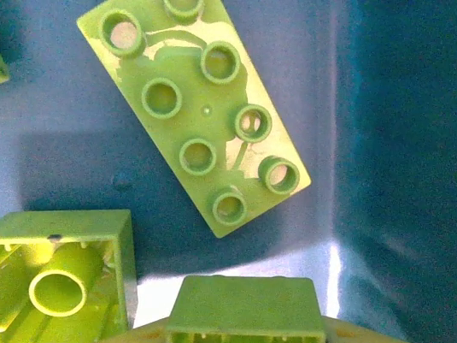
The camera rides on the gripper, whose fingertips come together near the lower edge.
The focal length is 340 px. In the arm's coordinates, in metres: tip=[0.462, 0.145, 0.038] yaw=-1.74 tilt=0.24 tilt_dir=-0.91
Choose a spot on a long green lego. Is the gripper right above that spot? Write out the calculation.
Long green lego: at (175, 57)
Where the gripper would land: (247, 333)
Gap right in the picture ≈ -0.015 m
Gap up in the picture ≈ 0.072 m
Picture right, in the arm's axes = (cos(yaw), sin(yaw)) = (cos(-1.74), sin(-1.74)) = (-0.168, -0.986)
Picture up, in the arm's axes = (-sin(yaw), cos(yaw)) = (0.986, -0.168)
Move = gap right × picture right + gap up × picture up = -0.015 × (-0.168, -0.986) + 0.072 × (0.986, -0.168) = (0.074, 0.003) m
New position = tip + move = (0.462, 0.145) + (0.074, 0.003) = (0.536, 0.148) m
Length of the move = √(0.074² + 0.003²) = 0.074 m
Lined up (within 0.02 m)? 0.074 ≥ 0.02, so no
